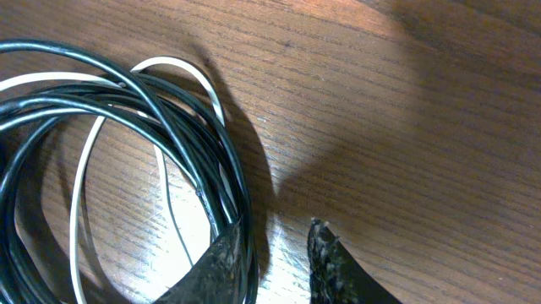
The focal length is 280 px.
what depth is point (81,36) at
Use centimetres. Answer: 14.2 cm
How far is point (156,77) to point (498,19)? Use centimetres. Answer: 15.2 cm
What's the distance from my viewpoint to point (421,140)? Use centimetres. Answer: 11.6 cm
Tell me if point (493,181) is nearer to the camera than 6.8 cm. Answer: No
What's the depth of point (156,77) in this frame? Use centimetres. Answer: 13.5 cm
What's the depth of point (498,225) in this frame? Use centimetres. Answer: 11.1 cm
